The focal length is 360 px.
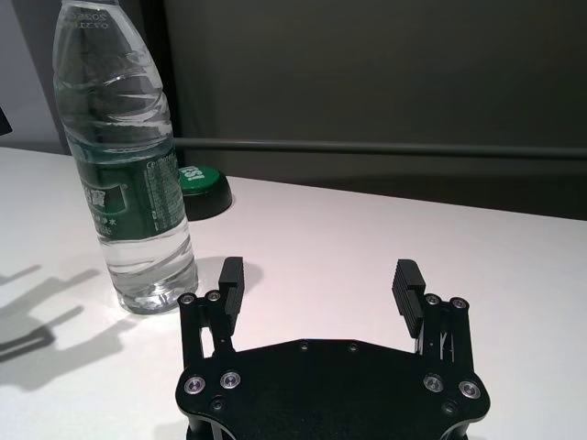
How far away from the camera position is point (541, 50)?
72.7 cm

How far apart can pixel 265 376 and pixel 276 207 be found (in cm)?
31.5

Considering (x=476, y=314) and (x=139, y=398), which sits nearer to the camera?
(x=139, y=398)

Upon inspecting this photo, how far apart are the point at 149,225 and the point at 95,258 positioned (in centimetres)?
13.4

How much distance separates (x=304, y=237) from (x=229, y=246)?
7.3cm

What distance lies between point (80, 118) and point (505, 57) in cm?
82.8

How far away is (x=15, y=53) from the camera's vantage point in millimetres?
517

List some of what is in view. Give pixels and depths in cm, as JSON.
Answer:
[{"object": "bottle", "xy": [124, 175], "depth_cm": 21.5}]

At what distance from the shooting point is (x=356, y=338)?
246 mm

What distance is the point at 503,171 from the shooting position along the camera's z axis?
0.867 metres

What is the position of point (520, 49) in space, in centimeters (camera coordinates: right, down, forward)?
(45.9, -35.6, 73.1)

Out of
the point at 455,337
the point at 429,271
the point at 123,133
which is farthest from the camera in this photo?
the point at 429,271

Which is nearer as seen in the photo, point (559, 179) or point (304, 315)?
point (304, 315)

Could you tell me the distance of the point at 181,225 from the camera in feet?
0.848

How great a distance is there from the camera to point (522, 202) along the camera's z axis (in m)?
0.899

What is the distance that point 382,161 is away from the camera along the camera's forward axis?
2.998ft

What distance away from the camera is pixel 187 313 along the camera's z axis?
0.136 metres

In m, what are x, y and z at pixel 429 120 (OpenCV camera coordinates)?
(0.309, -0.239, 0.831)
